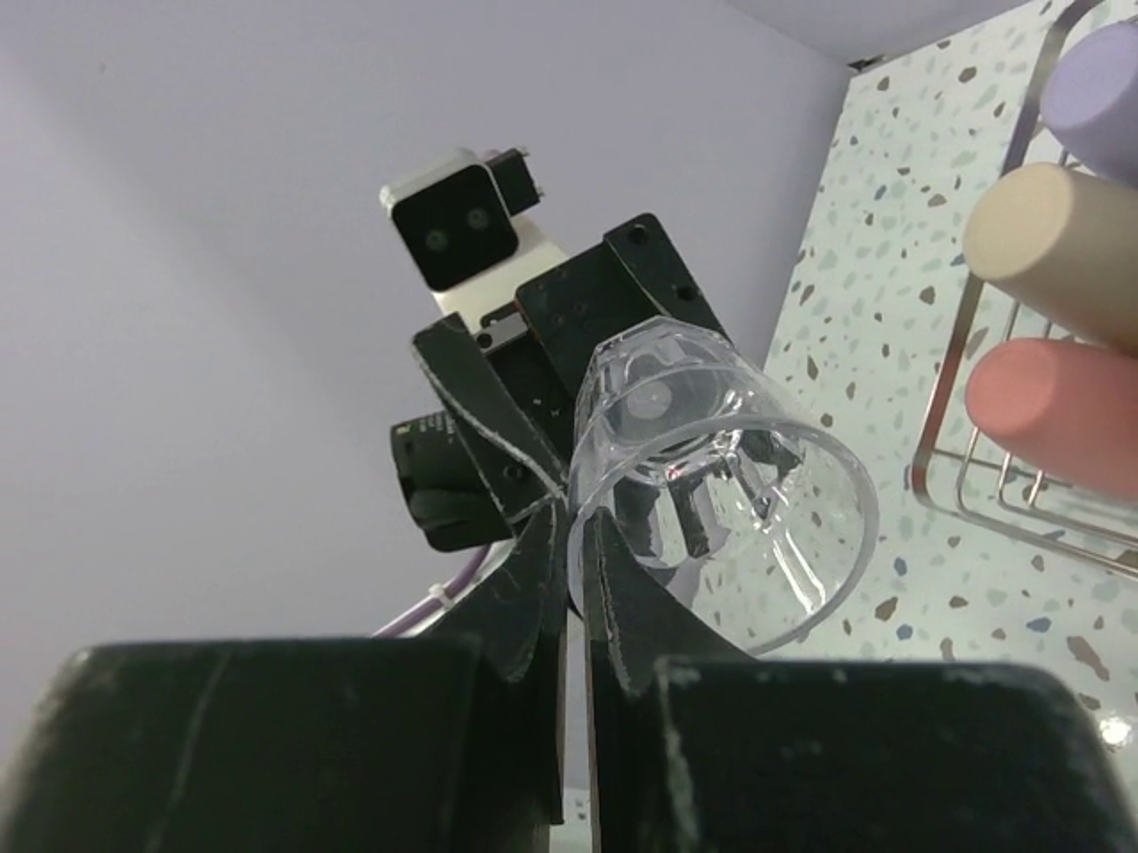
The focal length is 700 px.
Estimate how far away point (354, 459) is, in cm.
72.6
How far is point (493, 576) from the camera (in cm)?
10.1
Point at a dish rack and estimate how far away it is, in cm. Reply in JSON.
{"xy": [1025, 502], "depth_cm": 47.4}
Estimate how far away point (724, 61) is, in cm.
75.2
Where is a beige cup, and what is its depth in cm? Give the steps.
Pixel: (1053, 231)
Edges: (1044, 313), (1089, 176)
Apparent size = sqrt((1089 - 1044)**2 + (313 - 176)**2) = 144 px
Physical size ~ 6.8 cm
Distance = focal length * physical size / apparent size = 700 * 6.8 / 144 = 33.1 cm
